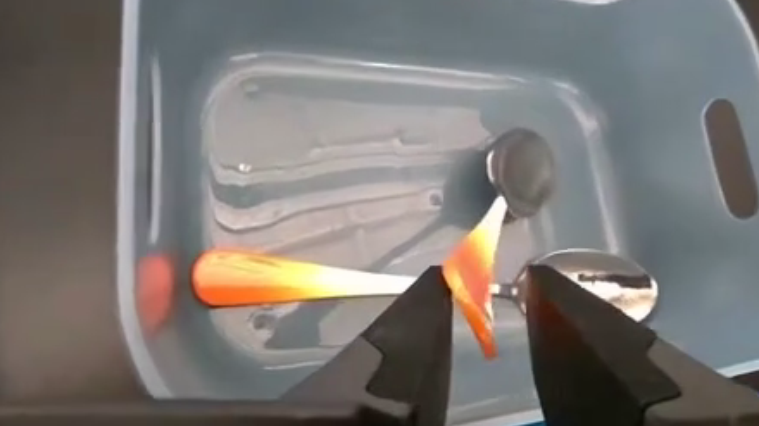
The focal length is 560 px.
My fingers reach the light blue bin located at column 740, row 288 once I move 9.9 cm right, 4.6 cm down and 7.9 cm forward.
